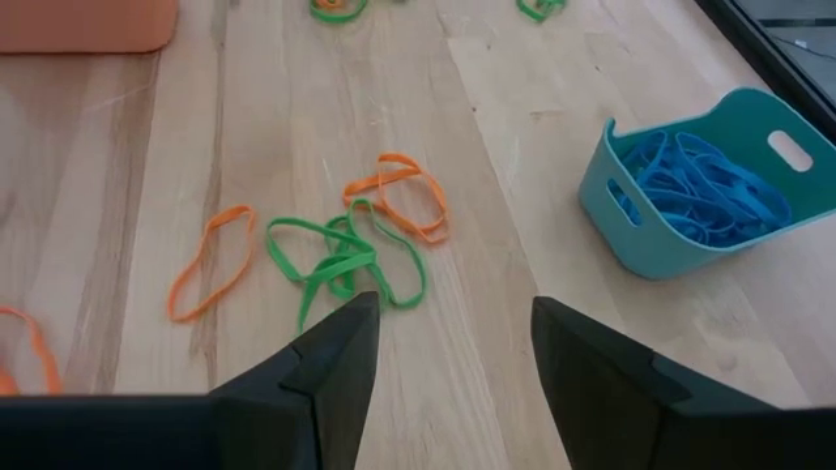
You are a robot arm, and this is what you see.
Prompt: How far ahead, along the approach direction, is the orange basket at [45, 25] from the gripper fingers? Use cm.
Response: 23

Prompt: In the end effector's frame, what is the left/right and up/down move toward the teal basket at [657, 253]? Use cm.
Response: right 13 / down 4

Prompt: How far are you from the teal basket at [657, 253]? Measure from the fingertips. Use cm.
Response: 18

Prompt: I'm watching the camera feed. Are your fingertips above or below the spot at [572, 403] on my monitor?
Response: above

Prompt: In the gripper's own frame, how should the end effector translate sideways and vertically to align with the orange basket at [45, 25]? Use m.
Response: left 0.27 / up 0.09

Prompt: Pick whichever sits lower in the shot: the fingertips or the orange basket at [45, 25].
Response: the fingertips

